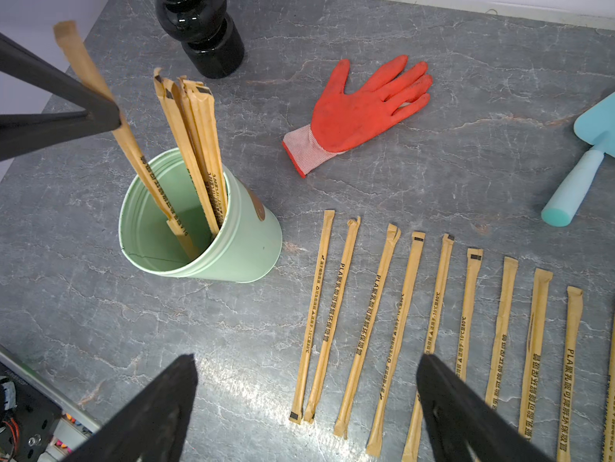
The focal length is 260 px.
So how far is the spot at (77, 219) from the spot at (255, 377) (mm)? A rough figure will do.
382 mm
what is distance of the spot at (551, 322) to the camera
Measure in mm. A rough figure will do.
286 mm
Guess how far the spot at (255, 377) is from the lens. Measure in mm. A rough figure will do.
325 mm
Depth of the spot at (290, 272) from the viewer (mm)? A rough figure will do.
345 mm
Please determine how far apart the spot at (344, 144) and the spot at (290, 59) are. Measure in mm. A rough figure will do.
181 mm
